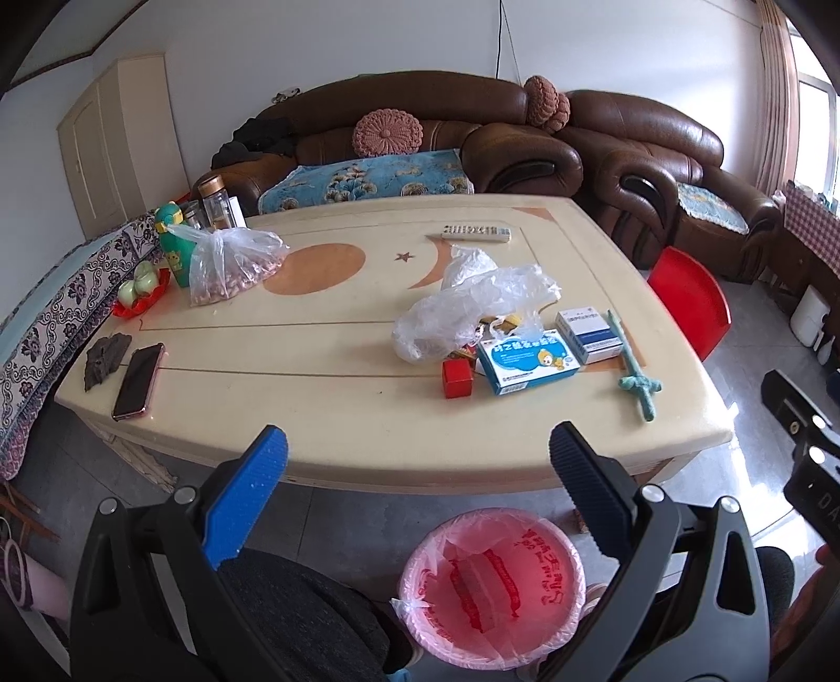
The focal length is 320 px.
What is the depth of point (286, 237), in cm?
73.3
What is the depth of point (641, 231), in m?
1.232
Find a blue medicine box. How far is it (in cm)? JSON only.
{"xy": [528, 360], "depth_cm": 34.3}
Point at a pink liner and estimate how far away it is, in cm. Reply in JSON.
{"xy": [494, 583], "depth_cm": 50.6}
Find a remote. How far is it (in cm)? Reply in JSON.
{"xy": [475, 232], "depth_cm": 61.9}
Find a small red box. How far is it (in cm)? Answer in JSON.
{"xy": [457, 379], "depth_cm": 33.4}
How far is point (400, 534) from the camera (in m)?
0.642
